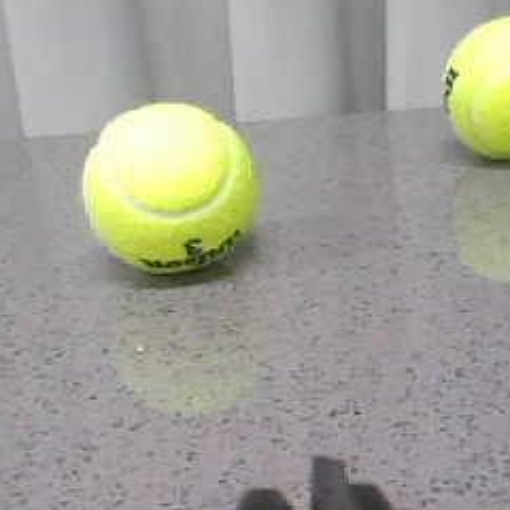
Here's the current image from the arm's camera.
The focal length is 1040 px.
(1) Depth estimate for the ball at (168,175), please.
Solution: It's roughly 38.8 centimetres from the lens.
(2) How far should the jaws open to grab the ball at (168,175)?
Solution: About 6.6 centimetres, judging by the image.
